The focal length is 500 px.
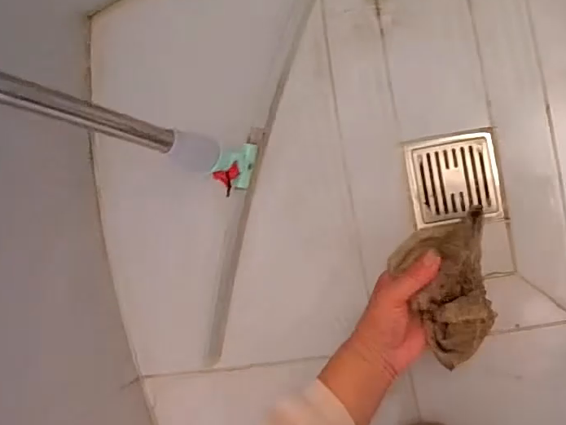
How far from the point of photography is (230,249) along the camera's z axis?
0.59 metres

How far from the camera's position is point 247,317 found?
1.942 feet

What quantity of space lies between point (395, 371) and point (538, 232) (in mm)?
209

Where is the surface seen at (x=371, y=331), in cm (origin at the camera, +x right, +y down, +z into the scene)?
(7.3, 9.9, 41.0)

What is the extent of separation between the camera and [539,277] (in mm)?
466

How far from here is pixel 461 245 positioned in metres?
0.41

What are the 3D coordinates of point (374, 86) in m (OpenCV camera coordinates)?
(0.093, -0.137, 0.531)

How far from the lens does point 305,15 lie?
1.789 ft

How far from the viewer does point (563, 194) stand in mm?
453

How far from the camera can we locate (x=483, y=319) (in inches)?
15.94

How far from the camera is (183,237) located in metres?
0.61

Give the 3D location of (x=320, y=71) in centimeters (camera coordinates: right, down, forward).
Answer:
(3.5, -15.6, 55.0)

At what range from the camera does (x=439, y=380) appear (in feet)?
1.66
